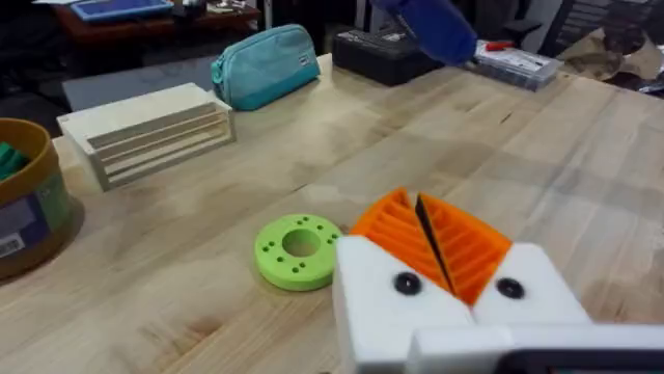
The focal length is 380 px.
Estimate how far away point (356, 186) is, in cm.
47.6
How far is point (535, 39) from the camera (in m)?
1.817
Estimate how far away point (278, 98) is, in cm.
66.6
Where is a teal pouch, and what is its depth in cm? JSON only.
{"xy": [264, 63], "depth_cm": 62.5}
